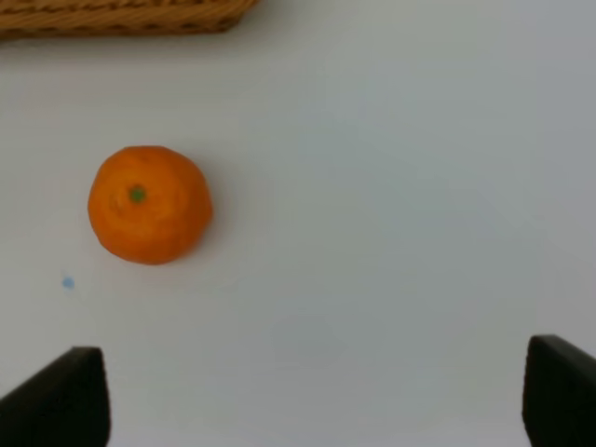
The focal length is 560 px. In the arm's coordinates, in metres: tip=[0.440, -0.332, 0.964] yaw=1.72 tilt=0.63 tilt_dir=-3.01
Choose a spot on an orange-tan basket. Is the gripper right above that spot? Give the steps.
Orange-tan basket: at (122, 16)
Going straight down, the gripper lands at: (299, 367)
Offset right in the image ≈ -0.109 m
Offset up in the image ≈ 0.216 m
Image right, in the arm's axes = (cos(yaw), sin(yaw)) = (cos(1.72), sin(1.72)) = (-0.149, 0.989)
Image up, in the arm's axes = (-sin(yaw), cos(yaw)) = (-0.989, -0.149)
Move = offset right * image right + offset up * image up = -0.109 * (-0.149, 0.989) + 0.216 * (-0.989, -0.149) = (-0.197, -0.140) m
Goal = tip + move = (0.440, -0.332) + (-0.197, -0.140) = (0.243, -0.472) m
Length of the move = sqrt((-0.197)^2 + (-0.140)^2) = 0.242 m
Lined up (within 0.02 m)? 0.242 >= 0.02, so no
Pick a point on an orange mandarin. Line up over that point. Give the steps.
Orange mandarin: at (149, 205)
Going straight down, the gripper lands at: (299, 367)
Offset right in the image ≈ -0.089 m
Offset up in the image ≈ 0.095 m
Image right, in the arm's axes = (cos(yaw), sin(yaw)) = (cos(1.72), sin(1.72)) = (-0.149, 0.989)
Image up, in the arm's axes = (-sin(yaw), cos(yaw)) = (-0.989, -0.149)
Move = offset right * image right + offset up * image up = -0.089 * (-0.149, 0.989) + 0.095 * (-0.989, -0.149) = (-0.081, -0.102) m
Goal = tip + move = (0.440, -0.332) + (-0.081, -0.102) = (0.359, -0.434) m
Length of the move = sqrt((-0.081)^2 + (-0.102)^2) = 0.130 m
Lined up before the move (within 0.02 m)? 0.130 >= 0.02, so no
